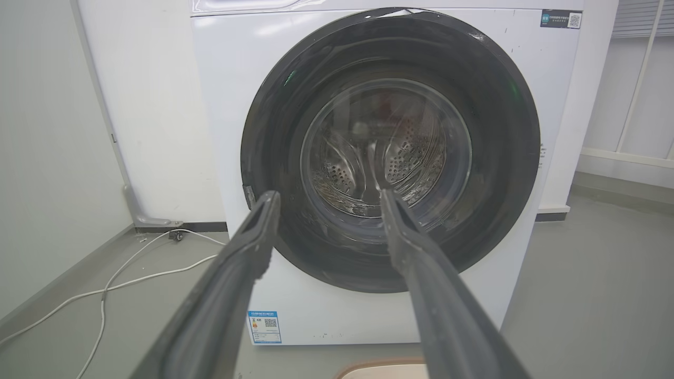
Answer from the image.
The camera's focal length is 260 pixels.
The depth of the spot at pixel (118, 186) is 42 inches.
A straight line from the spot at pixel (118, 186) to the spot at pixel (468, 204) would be 51 inches long.
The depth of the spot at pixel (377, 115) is 18 inches.
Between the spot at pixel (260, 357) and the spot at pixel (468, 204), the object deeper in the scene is the spot at pixel (260, 357).
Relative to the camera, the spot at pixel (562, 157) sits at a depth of 42 inches.
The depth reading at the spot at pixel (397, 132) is 19 inches.
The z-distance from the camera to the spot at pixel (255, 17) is 15 inches.
